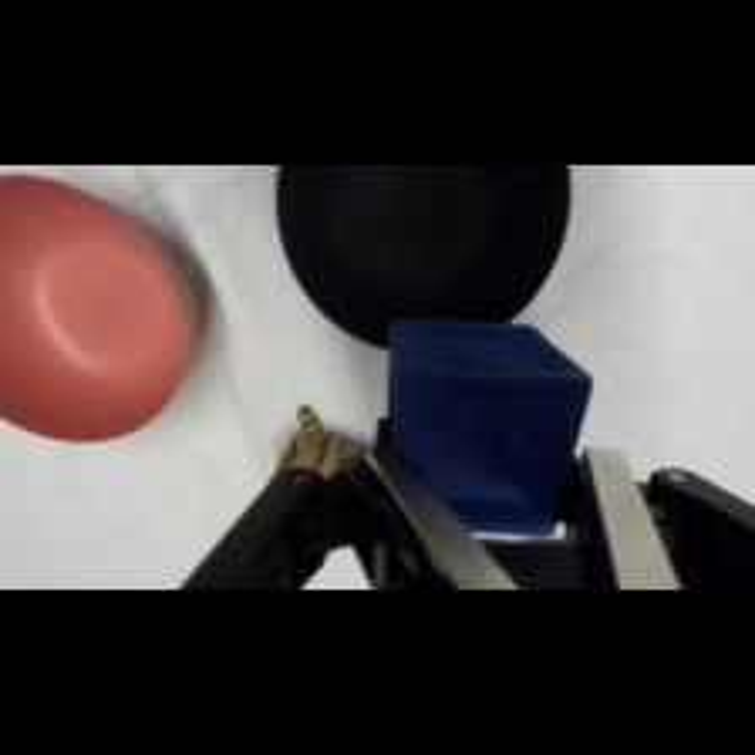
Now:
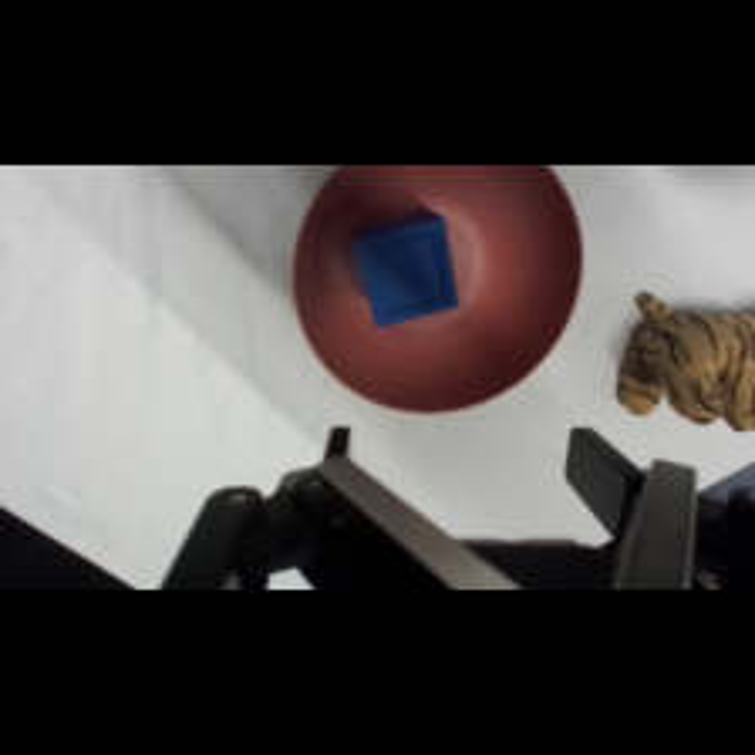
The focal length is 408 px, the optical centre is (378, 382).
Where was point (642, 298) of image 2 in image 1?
[302, 409]
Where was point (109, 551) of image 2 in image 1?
out of view
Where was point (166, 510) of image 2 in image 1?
out of view
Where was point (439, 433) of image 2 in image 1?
[101, 462]
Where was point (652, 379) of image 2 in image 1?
hidden
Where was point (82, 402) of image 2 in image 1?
out of view
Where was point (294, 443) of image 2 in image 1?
out of view
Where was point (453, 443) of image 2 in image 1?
[113, 477]
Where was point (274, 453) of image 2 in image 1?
out of view
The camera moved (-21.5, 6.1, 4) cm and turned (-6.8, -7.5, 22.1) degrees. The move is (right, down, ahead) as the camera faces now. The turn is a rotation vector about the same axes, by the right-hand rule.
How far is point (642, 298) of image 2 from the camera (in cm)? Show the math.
Match in image 1: (302, 409)
Lens distortion: small
Corrected for the turn = (302, 409) rotated by (6.8, 7.5, -22.1) degrees = (361, 378)
Parallax in x = 361 - 642 = -281 px
Pixels from centre = 361 - 378 = -17 px
Depth = (focal length * move right - pixels from centre * move ahead) / parallax = (408 * (-21.5) - (-17) * 4) / (-281) = (-8772 - (-68)) / (-281) = -8704 / (-281) = 31.0 cm
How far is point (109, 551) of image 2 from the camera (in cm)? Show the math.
Match in image 1: out of view, so can't triangulate
Depth by eye ~ 40.7 cm
